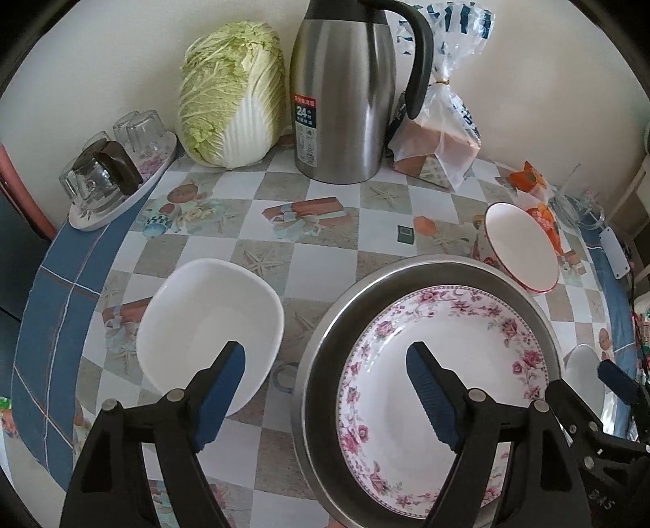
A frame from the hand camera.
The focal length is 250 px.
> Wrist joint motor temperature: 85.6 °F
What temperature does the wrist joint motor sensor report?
85.6 °F
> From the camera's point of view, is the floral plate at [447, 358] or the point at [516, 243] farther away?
the point at [516, 243]
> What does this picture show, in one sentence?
Black robot grippers reach over a table with a patterned cloth that holds dishes, a metal basin, a cabbage, a steel jug, glass cups and a bagged item.
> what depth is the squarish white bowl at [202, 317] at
219 millimeters
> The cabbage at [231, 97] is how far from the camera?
207 millimeters
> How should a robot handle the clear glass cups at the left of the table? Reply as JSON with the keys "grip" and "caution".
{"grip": "gentle, around the body or by the handle", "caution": "glass can break, so move slowly and avoid knocking the neighbouring cups"}
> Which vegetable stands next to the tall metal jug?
A napa cabbage stands to the left of the jug.
